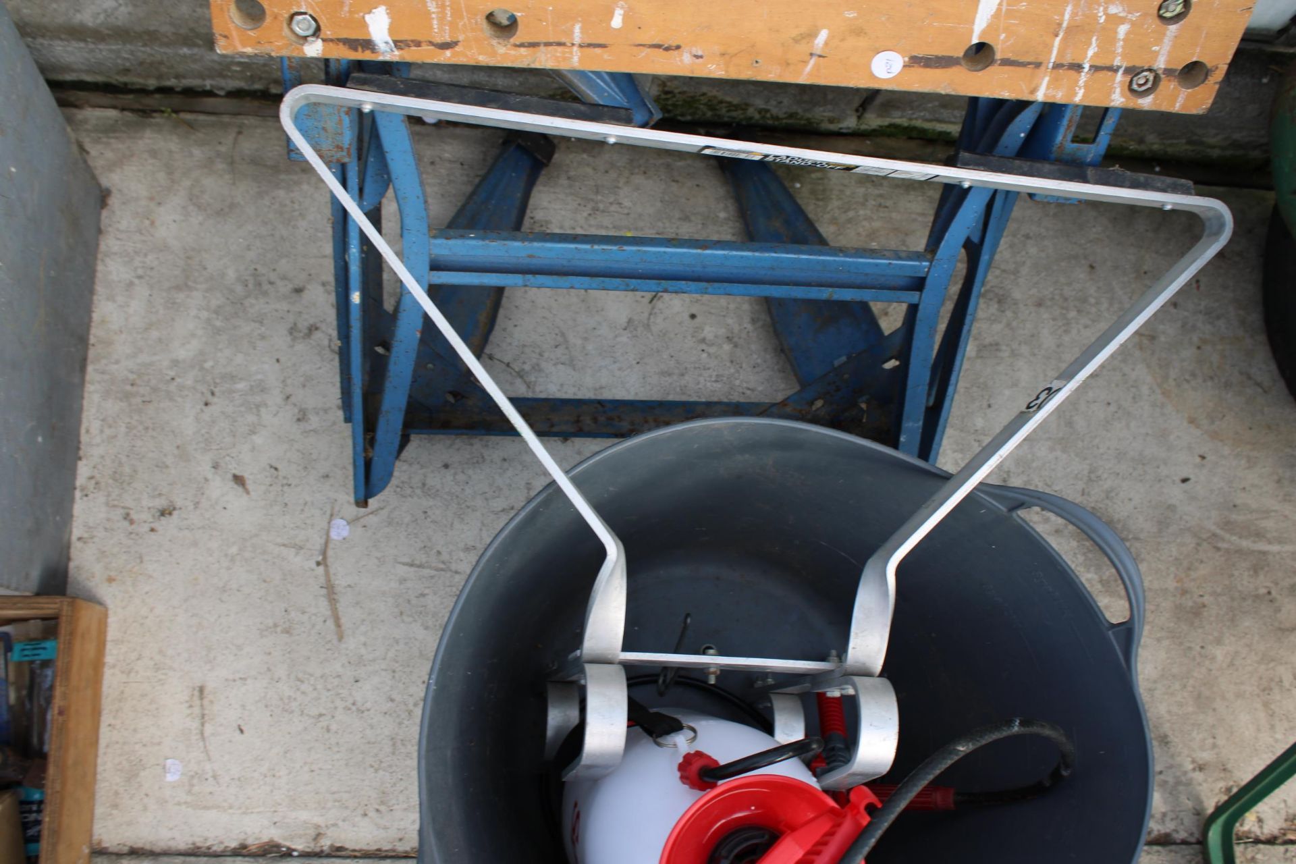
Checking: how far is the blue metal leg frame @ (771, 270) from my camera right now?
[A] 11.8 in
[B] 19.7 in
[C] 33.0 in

C

